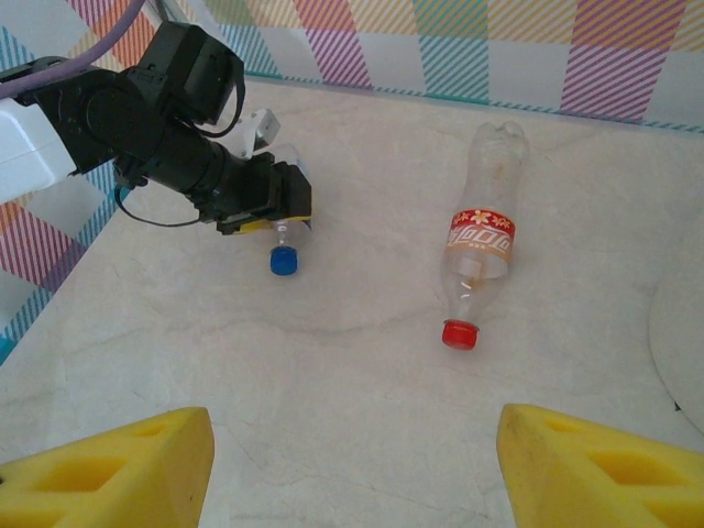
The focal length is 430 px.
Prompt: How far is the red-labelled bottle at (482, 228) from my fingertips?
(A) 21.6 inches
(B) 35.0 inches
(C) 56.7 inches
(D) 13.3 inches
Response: D

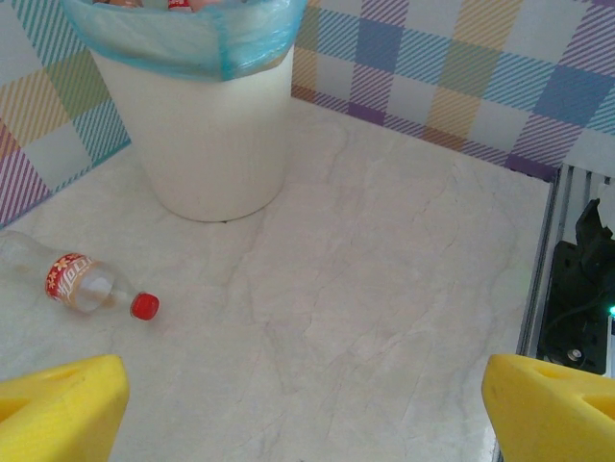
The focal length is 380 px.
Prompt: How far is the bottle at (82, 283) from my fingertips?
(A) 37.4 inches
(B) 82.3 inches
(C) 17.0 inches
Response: C

